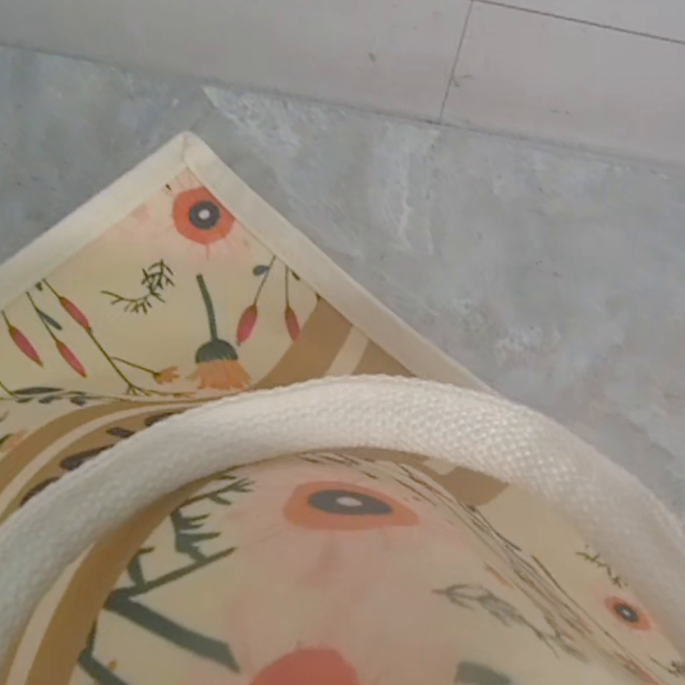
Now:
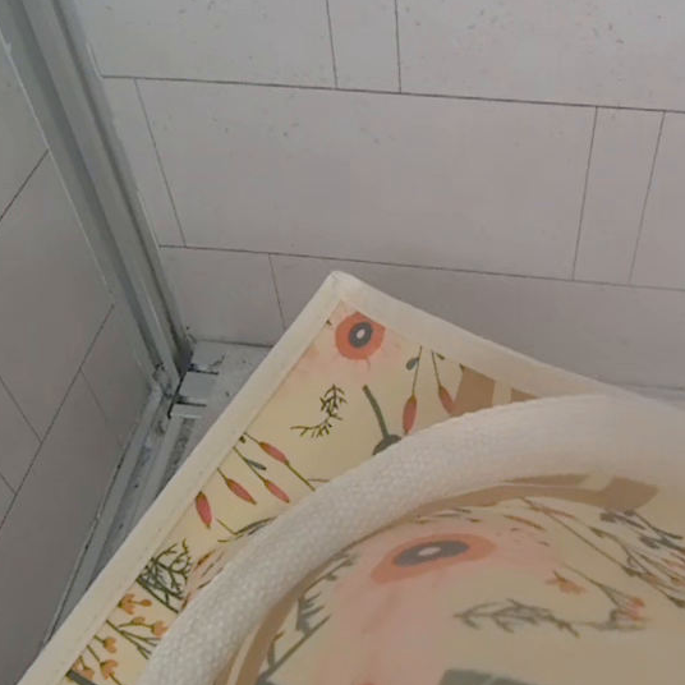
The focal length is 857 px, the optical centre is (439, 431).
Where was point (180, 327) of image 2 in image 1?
out of view
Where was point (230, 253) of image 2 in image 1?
out of view
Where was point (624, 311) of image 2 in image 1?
[368, 14]
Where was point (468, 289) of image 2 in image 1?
out of view
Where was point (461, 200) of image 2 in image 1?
out of view
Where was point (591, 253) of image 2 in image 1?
out of view
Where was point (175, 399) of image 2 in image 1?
out of view
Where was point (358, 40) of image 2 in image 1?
out of view
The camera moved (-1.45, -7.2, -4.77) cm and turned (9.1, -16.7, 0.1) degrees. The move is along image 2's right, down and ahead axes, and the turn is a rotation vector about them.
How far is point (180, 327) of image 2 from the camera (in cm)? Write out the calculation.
Same point in image 1: out of view, so can't triangulate
Depth by eye ≈ 63.2 cm
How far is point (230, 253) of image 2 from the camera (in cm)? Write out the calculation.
Same point in image 1: out of view, so can't triangulate
Depth by eye ≈ 57.7 cm
